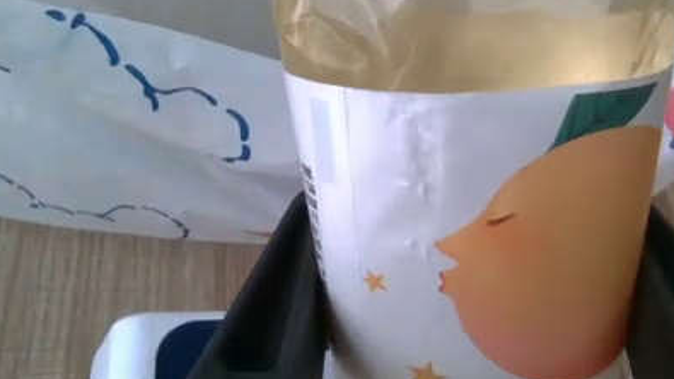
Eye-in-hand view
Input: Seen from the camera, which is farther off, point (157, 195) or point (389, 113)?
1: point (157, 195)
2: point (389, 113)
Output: 1: point (157, 195)
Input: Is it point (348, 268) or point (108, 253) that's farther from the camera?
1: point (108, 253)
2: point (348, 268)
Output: 1: point (108, 253)
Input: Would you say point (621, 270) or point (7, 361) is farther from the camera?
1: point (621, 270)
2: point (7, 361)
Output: 2: point (7, 361)
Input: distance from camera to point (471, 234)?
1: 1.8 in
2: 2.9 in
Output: 2: 2.9 in
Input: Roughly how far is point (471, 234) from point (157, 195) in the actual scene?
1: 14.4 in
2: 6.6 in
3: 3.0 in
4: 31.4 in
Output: 2: 6.6 in
